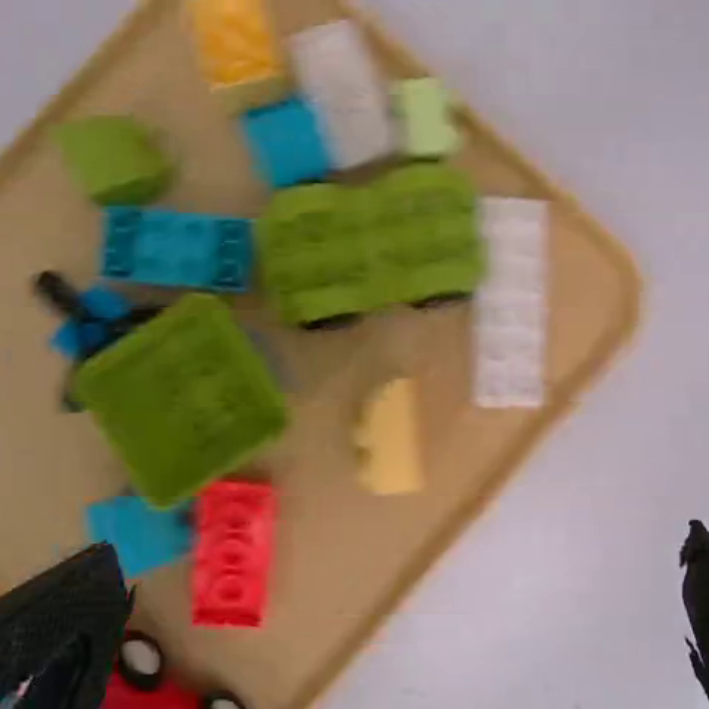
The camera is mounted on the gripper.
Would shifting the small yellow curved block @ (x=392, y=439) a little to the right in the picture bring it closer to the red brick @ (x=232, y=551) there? no
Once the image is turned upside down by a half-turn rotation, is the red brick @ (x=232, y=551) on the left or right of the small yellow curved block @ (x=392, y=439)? right
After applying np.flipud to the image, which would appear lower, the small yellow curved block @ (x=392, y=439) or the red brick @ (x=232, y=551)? the small yellow curved block
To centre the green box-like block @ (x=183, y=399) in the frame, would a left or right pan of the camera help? left
